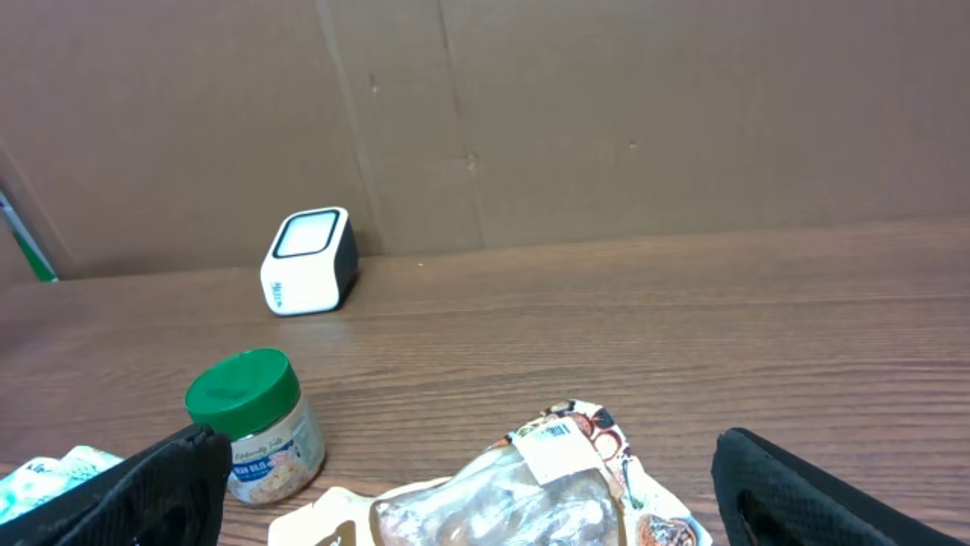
Input: Reading the photo row by row from the bottom, which of the jar or the white box-shaped scanner would you reach first?
Output: the jar
Input: If a second camera were placed far out along the first camera's view direction, facing back at it, which object would it see as more distant, the jar or the white box-shaped scanner?
Output: the jar
